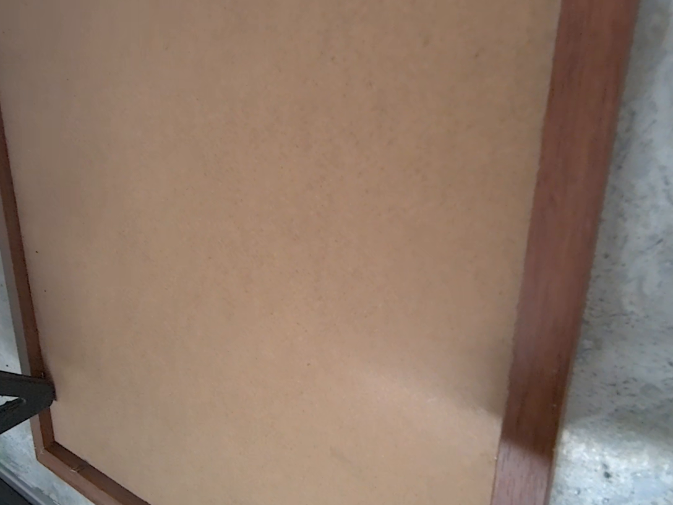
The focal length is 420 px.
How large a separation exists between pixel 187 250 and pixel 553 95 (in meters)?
0.16

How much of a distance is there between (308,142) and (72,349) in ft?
0.74

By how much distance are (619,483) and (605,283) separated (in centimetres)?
5.5

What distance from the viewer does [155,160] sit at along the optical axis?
20.7cm

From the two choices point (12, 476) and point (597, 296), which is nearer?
point (597, 296)

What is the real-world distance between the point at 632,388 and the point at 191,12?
19.9 cm

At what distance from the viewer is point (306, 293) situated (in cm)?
16.0

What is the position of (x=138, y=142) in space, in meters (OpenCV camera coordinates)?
(-0.088, -0.045, 0.214)

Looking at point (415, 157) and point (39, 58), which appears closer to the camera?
point (415, 157)

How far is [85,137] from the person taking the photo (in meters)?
0.24

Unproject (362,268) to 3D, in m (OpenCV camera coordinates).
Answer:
(0.010, 0.006, 0.144)

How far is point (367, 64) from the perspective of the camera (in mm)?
138

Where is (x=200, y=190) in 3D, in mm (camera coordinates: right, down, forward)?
(-56, -22, 191)

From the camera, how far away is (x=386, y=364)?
0.465 feet

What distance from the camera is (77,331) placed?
0.918 ft

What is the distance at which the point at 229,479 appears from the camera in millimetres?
203

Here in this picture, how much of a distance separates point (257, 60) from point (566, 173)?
0.12 meters

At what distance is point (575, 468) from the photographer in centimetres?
11.0

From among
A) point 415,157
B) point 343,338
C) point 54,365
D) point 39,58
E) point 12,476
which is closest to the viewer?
point 415,157

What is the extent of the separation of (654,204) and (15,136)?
1.111ft

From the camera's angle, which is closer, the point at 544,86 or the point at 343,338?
the point at 544,86

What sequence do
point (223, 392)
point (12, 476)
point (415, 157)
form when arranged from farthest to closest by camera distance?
point (12, 476), point (223, 392), point (415, 157)

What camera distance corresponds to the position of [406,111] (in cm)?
13.1
